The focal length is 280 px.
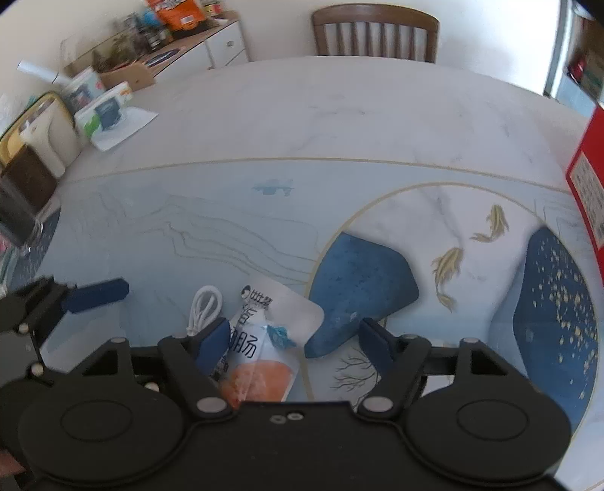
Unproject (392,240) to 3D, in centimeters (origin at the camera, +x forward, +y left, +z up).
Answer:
(19.8, -6.6, 0.4)

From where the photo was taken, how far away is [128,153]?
33.8 cm

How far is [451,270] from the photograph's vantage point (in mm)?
179

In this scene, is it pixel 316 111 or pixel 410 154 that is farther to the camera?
pixel 316 111

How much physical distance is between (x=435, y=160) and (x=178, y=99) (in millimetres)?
420

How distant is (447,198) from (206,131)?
0.285 metres

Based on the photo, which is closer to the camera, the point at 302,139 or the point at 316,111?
the point at 302,139

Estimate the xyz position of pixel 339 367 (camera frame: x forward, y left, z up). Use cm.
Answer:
(15.4, -2.2, -7.2)

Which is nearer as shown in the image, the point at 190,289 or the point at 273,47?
the point at 190,289

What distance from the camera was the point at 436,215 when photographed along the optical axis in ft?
0.675

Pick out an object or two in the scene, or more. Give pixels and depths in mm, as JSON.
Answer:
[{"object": "snack pouch", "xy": [264, 355], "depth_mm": 147}]

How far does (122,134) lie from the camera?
1.219 feet

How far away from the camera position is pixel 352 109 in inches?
12.01

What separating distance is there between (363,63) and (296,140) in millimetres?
249

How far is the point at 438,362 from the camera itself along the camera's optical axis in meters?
0.083

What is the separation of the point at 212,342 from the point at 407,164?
0.222 meters

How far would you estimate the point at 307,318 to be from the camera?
0.146m

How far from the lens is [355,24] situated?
0.791 meters
